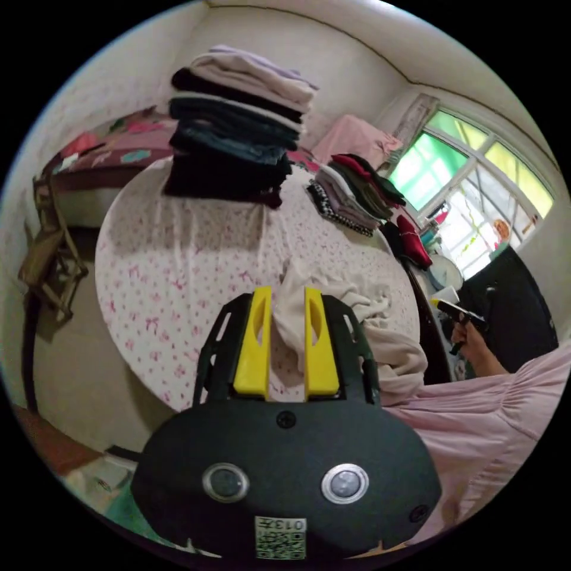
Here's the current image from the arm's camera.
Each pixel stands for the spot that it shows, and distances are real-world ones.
point [187, 166] ↔ point [347, 184] distance: 68.4 centimeters
point-to-point distance point [181, 235]–point [290, 382]: 42.6 centimeters
deeper object, point [151, 207] vs point [290, 382]: point [151, 207]
